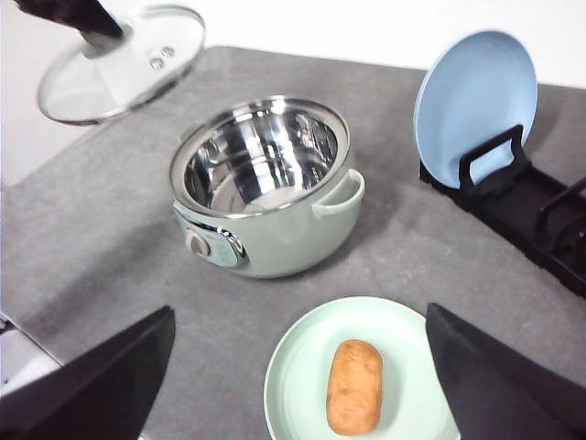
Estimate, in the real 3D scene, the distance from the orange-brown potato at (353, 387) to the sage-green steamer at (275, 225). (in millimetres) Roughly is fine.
185 millimetres
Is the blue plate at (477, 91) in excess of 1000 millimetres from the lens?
nope
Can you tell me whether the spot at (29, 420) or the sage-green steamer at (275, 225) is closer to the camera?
the spot at (29, 420)
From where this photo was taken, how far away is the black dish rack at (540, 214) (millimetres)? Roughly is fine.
465 millimetres
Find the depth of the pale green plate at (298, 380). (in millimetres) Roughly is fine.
447 millimetres
